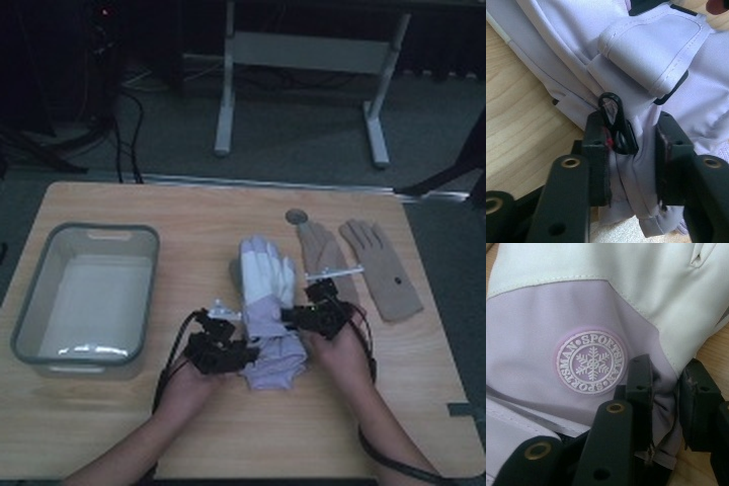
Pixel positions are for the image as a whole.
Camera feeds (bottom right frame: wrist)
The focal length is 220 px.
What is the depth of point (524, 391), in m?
0.090
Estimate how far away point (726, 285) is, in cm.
8.5
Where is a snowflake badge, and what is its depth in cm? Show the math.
Pixel: (590, 364)
Edge pixels: (556, 361), (624, 361)
Size in the image = 624 - 556 = 68 px
Physical size ~ 2.7 cm
Distance from the camera = focal length * physical size / size in the image = 220 * 2.7 / 68 = 8.7 cm
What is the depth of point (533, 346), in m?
0.085
